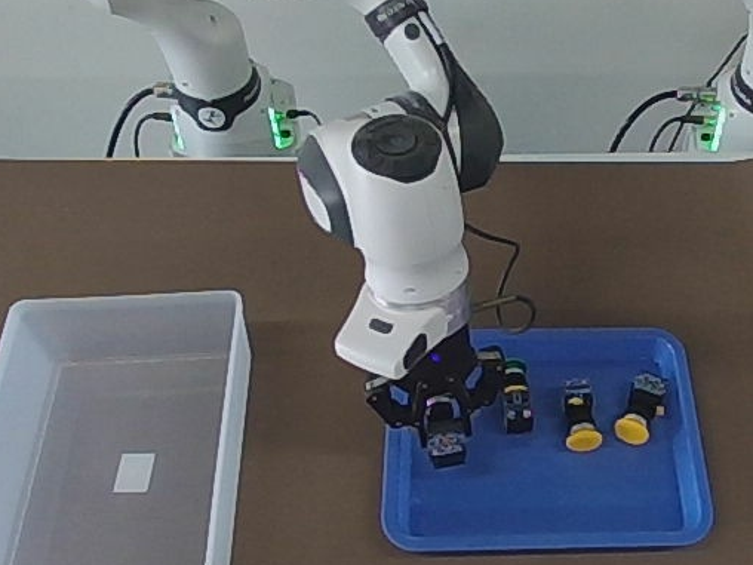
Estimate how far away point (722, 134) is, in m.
1.385
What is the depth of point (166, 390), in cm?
101.6
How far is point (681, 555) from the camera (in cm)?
91.8
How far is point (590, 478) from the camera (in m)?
0.966
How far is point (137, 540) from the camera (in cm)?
91.3
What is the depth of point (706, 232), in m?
1.177
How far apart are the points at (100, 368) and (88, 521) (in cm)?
18.9
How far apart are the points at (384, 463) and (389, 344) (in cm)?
24.3
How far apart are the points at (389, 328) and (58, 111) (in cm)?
153.5
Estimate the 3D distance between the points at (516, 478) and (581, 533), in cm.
9.5
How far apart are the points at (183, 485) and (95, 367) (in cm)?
19.7
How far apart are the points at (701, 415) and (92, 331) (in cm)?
70.4
